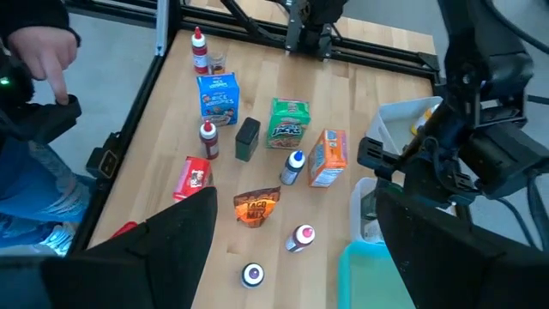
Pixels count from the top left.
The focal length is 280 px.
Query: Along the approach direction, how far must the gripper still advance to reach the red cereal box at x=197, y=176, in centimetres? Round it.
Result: around 30cm
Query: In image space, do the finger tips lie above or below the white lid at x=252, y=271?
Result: above
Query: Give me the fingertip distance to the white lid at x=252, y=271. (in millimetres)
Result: around 339mm
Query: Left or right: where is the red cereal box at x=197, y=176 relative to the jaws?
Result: left
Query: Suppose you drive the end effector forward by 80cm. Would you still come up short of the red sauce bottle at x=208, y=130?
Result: no
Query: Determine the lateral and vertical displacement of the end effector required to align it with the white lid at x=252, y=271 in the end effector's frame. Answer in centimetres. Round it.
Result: 4cm left / 25cm down
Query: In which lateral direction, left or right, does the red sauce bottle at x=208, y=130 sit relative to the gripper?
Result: left
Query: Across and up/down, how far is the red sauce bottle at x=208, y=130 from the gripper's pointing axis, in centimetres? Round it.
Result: 13cm left / 8cm down
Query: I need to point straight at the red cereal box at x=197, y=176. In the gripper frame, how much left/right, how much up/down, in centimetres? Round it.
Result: 13cm left / 13cm down
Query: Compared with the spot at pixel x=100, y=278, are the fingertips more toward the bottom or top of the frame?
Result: top
